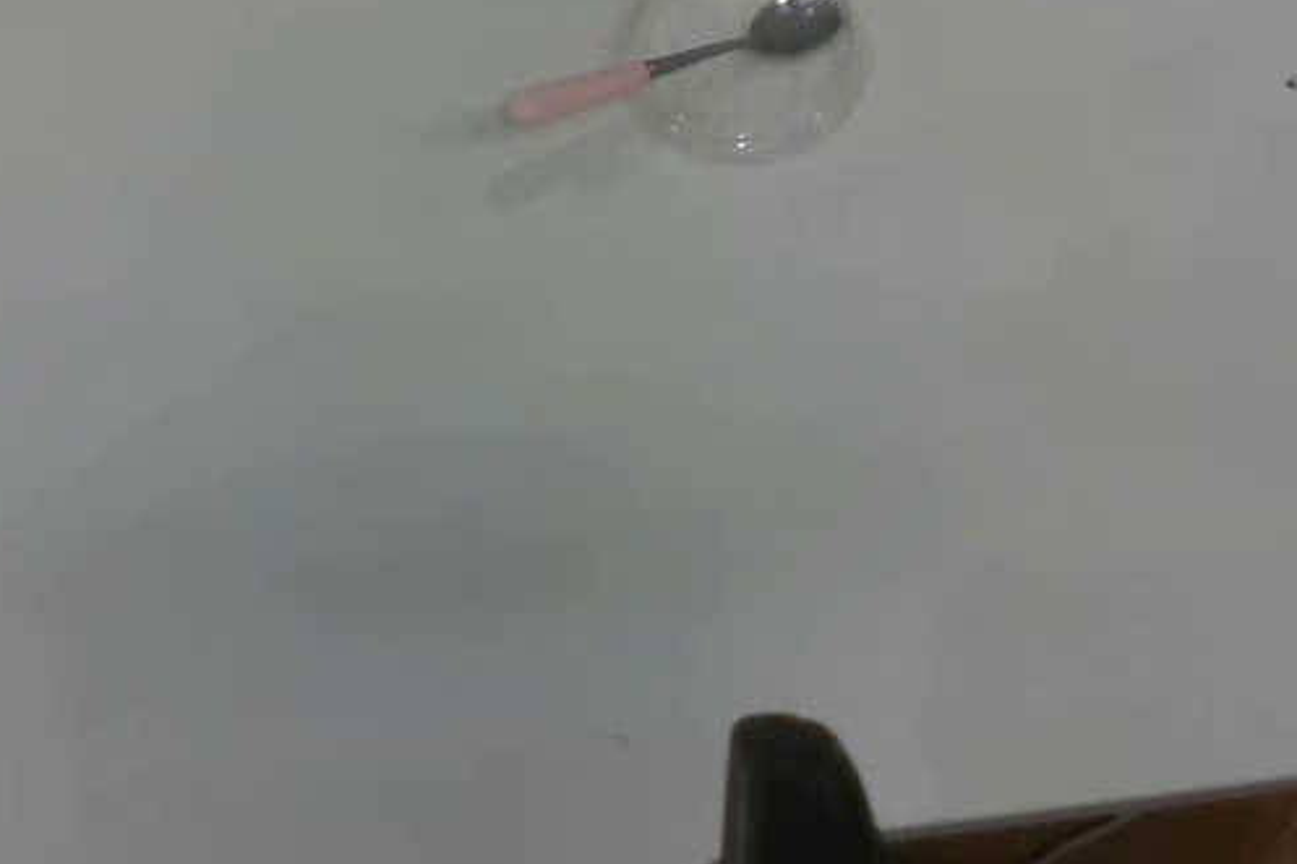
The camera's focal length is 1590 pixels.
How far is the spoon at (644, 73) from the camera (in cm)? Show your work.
Actual size ≈ 13.0 cm
Opposite edges: (506, 120), (840, 9)
Apparent size = sqrt((840 - 506)^2 + (120 - 9)^2) = 352 px
Distance from the camera = focal length * actual size / apparent size = 1590 * 13.0 / 352 = 58.7 cm
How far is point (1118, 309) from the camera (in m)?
0.534
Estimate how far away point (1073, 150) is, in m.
0.562
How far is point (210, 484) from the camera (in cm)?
51.6
